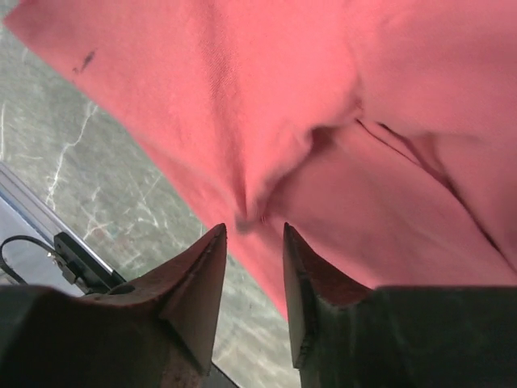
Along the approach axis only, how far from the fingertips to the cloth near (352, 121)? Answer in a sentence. Only counting the approach direction, the cloth near (352, 121) is forward of the fingertip plane by 1.6 cm.
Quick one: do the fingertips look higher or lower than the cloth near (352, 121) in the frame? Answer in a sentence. The fingertips are lower in the frame.
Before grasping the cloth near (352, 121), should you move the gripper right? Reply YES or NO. YES
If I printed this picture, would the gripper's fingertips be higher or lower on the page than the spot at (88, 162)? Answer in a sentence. In the picture, the gripper's fingertips appear lower than the spot at (88, 162).
